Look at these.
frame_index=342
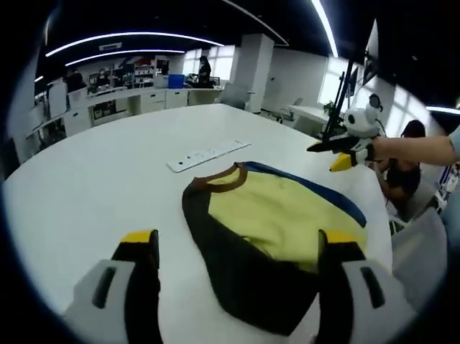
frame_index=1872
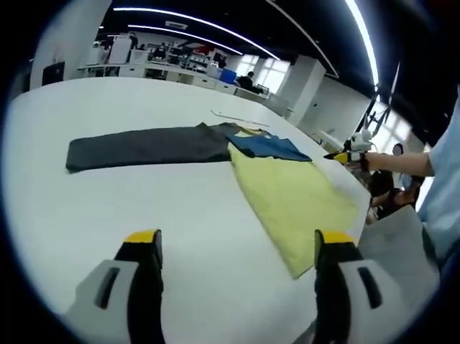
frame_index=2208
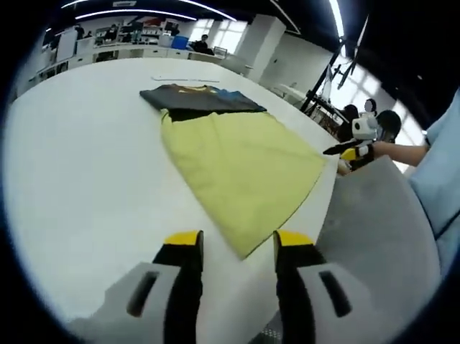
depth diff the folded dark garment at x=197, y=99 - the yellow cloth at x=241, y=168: 0.1 meters
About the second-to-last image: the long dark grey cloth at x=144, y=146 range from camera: 0.2 meters
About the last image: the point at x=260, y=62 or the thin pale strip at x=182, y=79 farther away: the point at x=260, y=62
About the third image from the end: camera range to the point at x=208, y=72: 3.5 meters
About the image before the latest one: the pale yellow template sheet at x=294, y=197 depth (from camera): 0.3 meters
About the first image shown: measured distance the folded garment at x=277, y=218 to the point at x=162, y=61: 5.5 meters
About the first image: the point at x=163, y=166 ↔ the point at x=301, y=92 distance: 5.0 meters
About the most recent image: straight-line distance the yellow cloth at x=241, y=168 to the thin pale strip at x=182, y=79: 0.4 meters
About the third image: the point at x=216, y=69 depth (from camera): 0.8 meters
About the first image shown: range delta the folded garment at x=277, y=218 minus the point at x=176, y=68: -5.5 meters
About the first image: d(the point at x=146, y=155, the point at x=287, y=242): 0.4 meters
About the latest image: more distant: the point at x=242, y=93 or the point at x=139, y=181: the point at x=242, y=93
